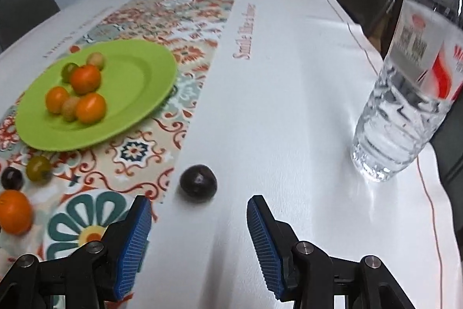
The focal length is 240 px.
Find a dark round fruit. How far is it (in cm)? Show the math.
Position in the image: (198, 183)
Opposite edges: (189, 168), (208, 198)
Size in pixels = sqrt((208 - 189)**2 + (198 - 168)**2) = 36 px
Physical size ~ 2.7 cm
Depth = focal length * physical size / size in pixels = 240 * 2.7 / 36 = 18.0 cm
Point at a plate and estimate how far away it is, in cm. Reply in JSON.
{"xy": [139, 70], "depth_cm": 30.6}
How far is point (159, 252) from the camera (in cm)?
15.8
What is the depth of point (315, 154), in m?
0.208
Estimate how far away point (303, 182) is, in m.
0.190
